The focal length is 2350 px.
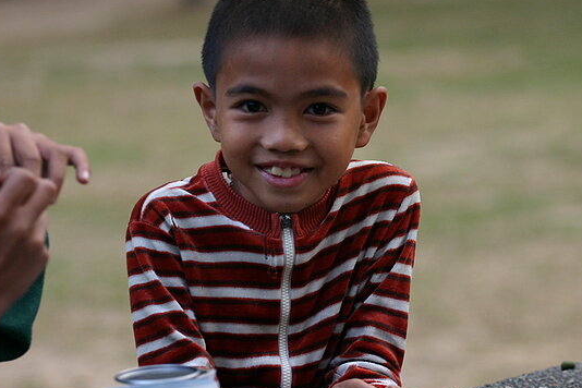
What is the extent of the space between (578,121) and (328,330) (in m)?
11.9

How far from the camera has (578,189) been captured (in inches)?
535

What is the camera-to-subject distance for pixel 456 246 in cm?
1188

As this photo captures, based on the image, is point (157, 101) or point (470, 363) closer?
point (470, 363)

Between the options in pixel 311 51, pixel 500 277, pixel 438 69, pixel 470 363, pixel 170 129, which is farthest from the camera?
pixel 438 69

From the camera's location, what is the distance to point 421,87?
736 inches

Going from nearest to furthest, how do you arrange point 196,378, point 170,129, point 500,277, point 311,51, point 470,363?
point 196,378 < point 311,51 < point 470,363 < point 500,277 < point 170,129

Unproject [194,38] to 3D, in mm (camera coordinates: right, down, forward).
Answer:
(-946, -1523, 23011)

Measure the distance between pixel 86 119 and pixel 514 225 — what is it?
5538 millimetres

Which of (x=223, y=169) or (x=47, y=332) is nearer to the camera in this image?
(x=223, y=169)

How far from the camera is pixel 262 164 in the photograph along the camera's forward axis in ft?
14.4

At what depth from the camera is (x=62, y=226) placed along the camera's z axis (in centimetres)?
1267

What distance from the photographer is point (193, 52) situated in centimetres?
2170

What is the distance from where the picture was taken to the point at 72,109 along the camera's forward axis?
1792cm

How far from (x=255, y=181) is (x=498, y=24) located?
18.9 metres

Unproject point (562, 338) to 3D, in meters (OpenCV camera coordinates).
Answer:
(1.11, 0.59, 9.61)

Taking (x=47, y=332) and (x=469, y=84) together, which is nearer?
(x=47, y=332)

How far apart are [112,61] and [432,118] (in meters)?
5.46

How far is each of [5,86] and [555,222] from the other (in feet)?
26.9

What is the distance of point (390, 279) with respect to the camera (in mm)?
4618

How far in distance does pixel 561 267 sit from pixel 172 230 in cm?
698

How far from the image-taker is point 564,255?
38.1 ft

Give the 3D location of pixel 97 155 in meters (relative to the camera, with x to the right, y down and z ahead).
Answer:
(-1.26, -0.25, 15.24)
